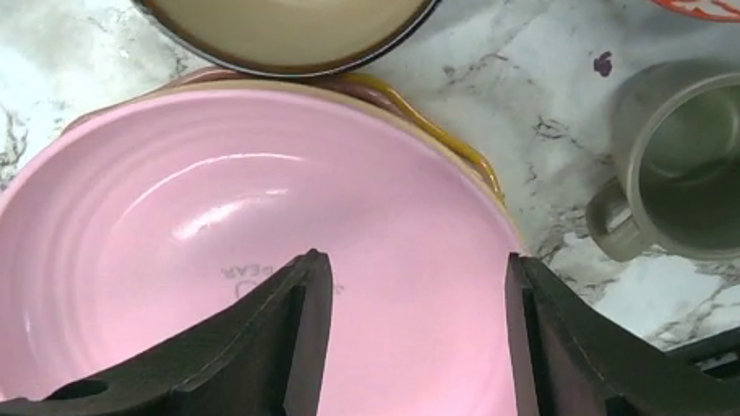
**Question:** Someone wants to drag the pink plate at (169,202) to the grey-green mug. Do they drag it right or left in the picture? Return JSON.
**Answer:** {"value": "right"}

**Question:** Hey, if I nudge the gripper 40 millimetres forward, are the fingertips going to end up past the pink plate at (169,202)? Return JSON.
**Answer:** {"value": false}

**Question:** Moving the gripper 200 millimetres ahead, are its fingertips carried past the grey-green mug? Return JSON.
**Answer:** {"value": true}

